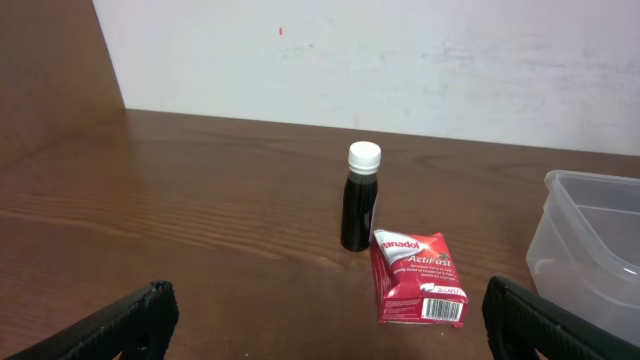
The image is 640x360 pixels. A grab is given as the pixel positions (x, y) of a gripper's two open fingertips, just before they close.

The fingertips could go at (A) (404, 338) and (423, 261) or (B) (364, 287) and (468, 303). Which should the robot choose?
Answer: B

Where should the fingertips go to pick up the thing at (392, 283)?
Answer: [[367, 295], [462, 294]]

